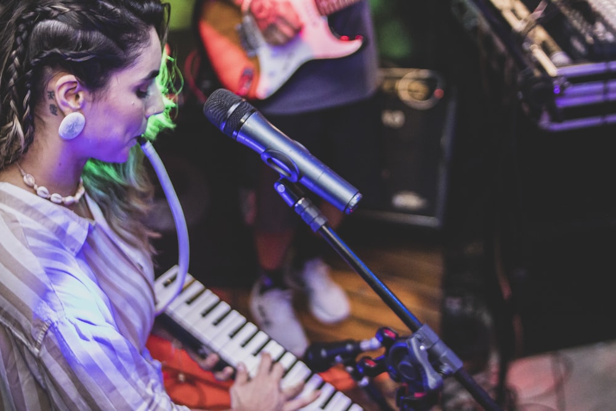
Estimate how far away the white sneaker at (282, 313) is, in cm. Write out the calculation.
Opposite edges: (258, 280), (302, 355)
Real span across the view ~ 41.3 cm
Span in the image = sqrt((302 - 258)**2 + (355 - 280)**2) = 87 px
Focal length ~ 530 px
Distance from the camera = focal length * real span / span in the image = 530 * 41.3 / 87 = 251.6 cm
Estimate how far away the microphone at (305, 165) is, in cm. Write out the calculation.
Opposite edges: (209, 96), (356, 207)
Real span across the view ~ 36.0 cm
Span in the image = sqrt((356 - 209)**2 + (207 - 96)**2) = 184 px
Distance from the camera = focal length * real span / span in the image = 530 * 36.0 / 184 = 103.7 cm
